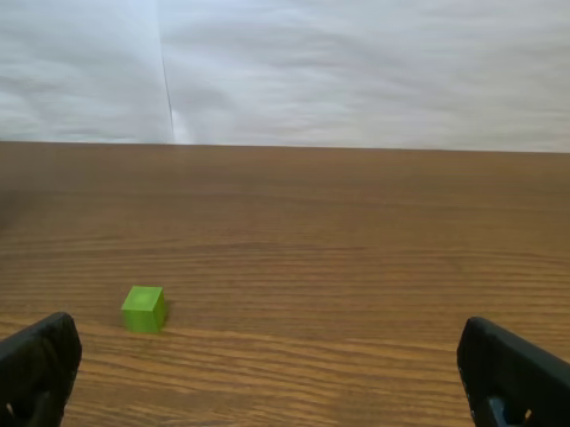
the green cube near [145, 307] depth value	0.30 m
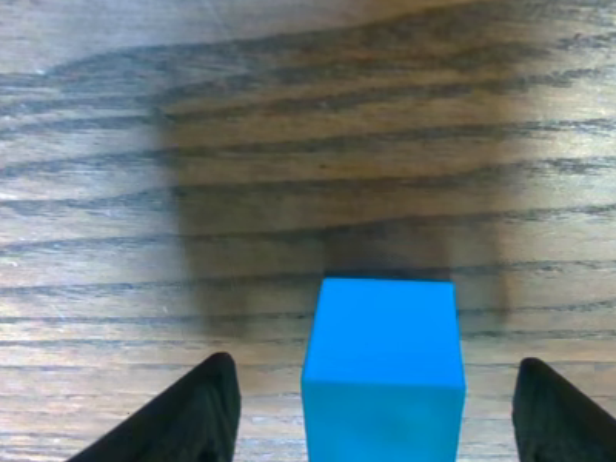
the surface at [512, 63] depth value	0.07 m
